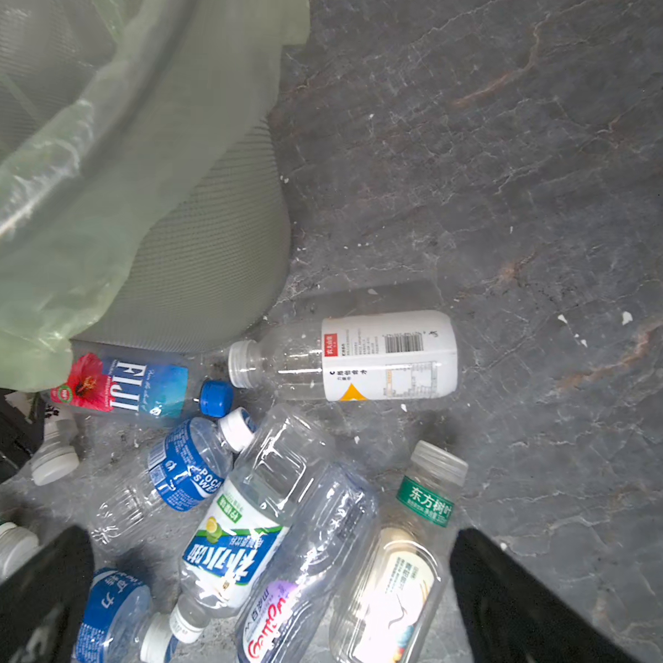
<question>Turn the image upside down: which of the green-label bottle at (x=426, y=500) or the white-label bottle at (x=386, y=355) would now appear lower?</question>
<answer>The white-label bottle</answer>
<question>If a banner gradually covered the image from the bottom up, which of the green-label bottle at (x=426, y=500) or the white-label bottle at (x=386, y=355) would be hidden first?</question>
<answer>The green-label bottle</answer>
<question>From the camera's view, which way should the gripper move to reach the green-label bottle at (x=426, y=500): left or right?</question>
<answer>Right</answer>
